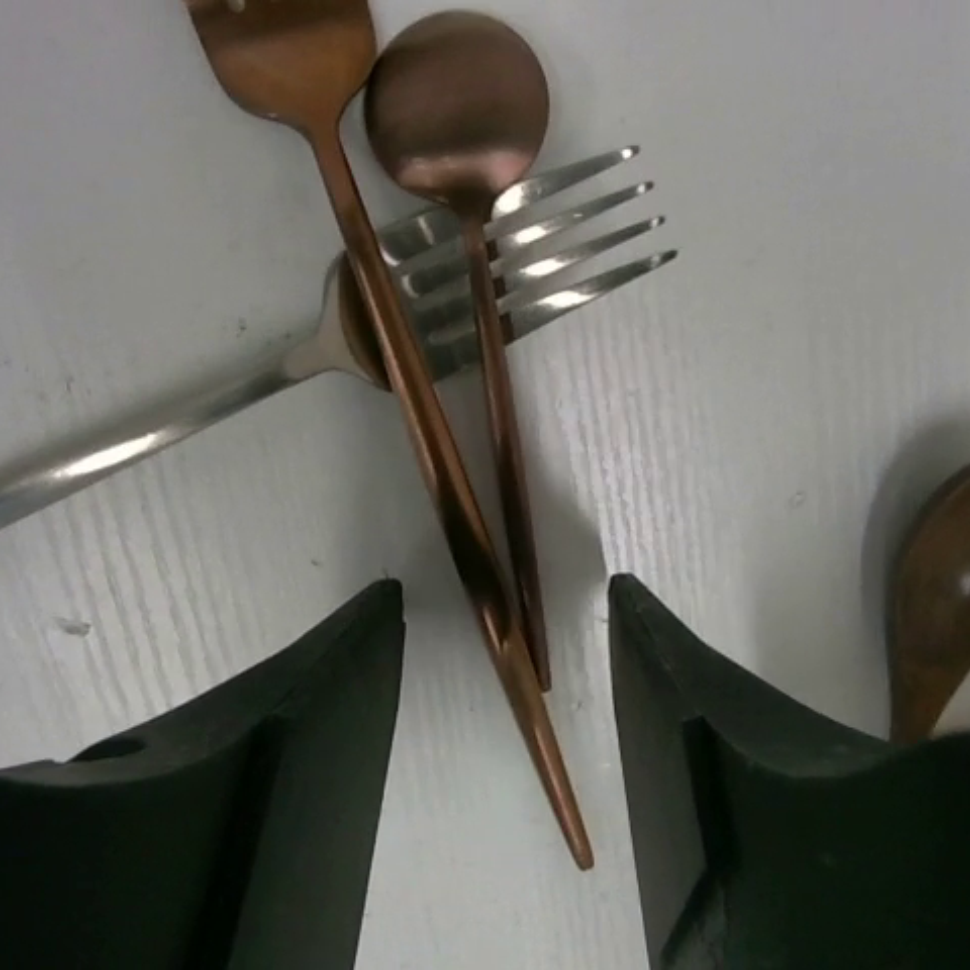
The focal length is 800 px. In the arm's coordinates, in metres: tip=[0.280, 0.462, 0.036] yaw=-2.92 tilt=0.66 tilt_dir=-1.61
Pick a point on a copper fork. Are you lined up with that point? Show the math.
Copper fork: pixel (294, 59)
Going straight down, the gripper lands at: (505, 593)
Gap right in the image: about -0.031 m
Gap up in the image: about 0.090 m
Image right, in the arm's axes = (cos(yaw), sin(yaw)) = (cos(-2.92), sin(-2.92)) = (-0.976, -0.220)
Image up, in the arm's axes = (-sin(yaw), cos(yaw)) = (0.220, -0.976)
Move = gap right * image right + gap up * image up = -0.031 * (-0.976, -0.220) + 0.090 * (0.220, -0.976) = (0.050, -0.081) m
New position = tip + move = (0.280, 0.462) + (0.050, -0.081) = (0.330, 0.381) m
Length of the move = sqrt(0.050^2 + (-0.081)^2) = 0.095 m
Lined up (within 0.02 m)? 0.095 >= 0.02, so no
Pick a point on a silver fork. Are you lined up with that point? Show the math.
Silver fork: pixel (419, 243)
Going straight down, the gripper lands at: (505, 593)
Gap right in the image: about -0.013 m
Gap up in the image: about 0.062 m
Image right, in the arm's axes = (cos(yaw), sin(yaw)) = (cos(-2.92), sin(-2.92)) = (-0.976, -0.220)
Image up, in the arm's axes = (-sin(yaw), cos(yaw)) = (0.220, -0.976)
Move = gap right * image right + gap up * image up = -0.013 * (-0.976, -0.220) + 0.062 * (0.220, -0.976) = (0.026, -0.058) m
New position = tip + move = (0.280, 0.462) + (0.026, -0.058) = (0.306, 0.404) m
Length of the move = sqrt(0.026^2 + (-0.058)^2) = 0.064 m
Lined up (within 0.02 m)? 0.064 >= 0.02, so no
